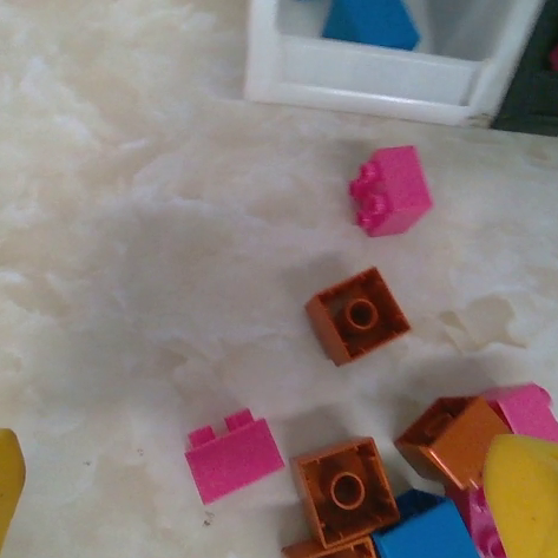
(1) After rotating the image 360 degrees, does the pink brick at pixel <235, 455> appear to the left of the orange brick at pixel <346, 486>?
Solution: Yes.
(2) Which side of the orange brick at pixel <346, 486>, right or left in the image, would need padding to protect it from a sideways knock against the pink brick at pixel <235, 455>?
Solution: Left.
